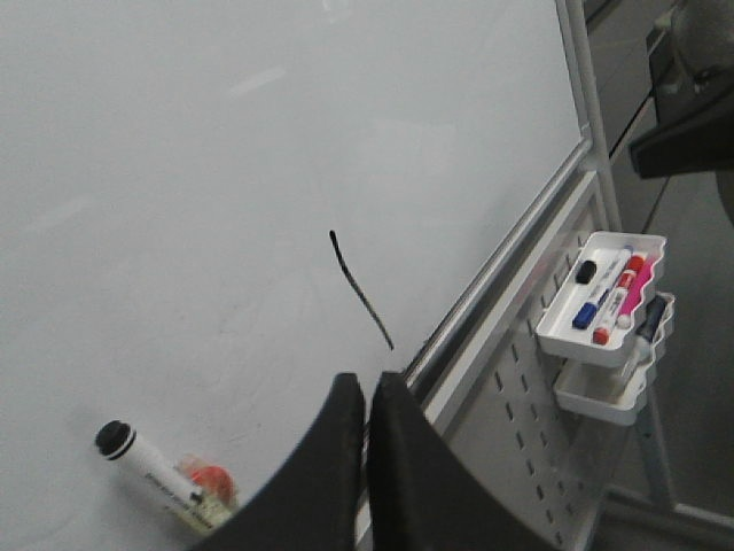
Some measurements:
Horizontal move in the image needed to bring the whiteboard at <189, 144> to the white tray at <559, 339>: right.
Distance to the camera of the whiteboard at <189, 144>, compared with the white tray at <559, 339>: closer.
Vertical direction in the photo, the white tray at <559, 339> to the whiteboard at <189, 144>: up.
